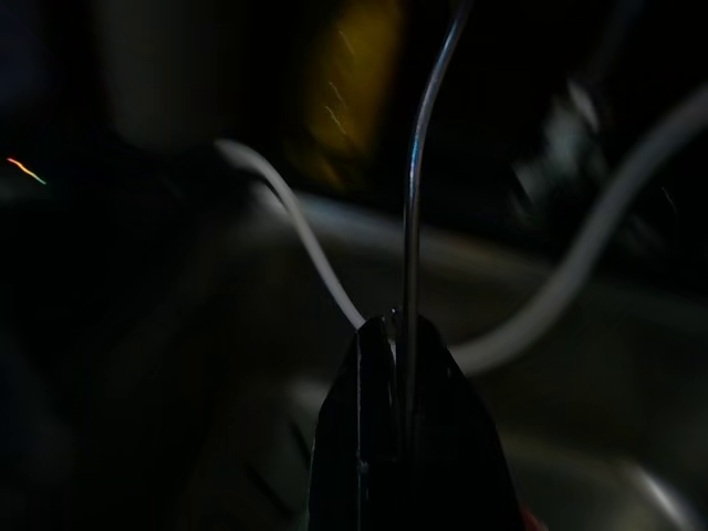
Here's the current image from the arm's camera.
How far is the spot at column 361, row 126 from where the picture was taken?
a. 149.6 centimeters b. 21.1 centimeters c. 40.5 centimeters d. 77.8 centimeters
c. 40.5 centimeters
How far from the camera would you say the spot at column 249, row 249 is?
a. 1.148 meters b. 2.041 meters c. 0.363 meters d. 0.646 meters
c. 0.363 meters
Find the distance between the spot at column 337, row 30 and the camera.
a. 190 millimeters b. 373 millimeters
b. 373 millimeters
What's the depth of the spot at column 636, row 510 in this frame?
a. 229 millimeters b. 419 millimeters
b. 419 millimeters
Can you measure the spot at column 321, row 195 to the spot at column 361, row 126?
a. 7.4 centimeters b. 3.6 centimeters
a. 7.4 centimeters
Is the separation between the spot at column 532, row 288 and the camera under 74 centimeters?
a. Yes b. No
a. Yes
